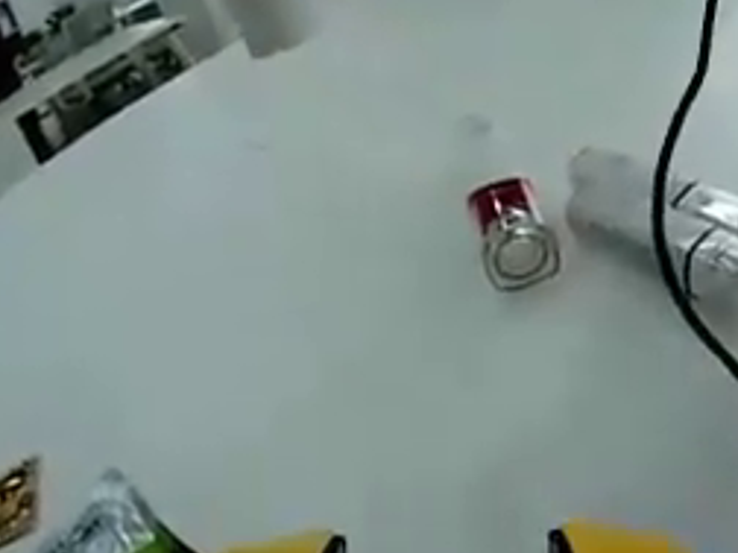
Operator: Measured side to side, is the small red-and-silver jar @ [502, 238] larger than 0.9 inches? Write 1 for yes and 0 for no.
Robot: 1
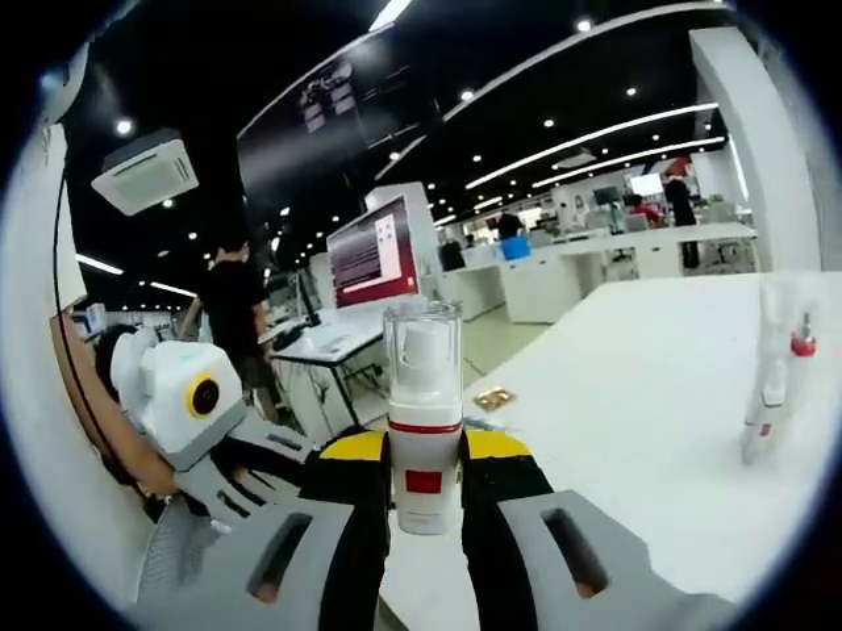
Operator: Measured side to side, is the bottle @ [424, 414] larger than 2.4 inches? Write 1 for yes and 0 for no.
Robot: 0
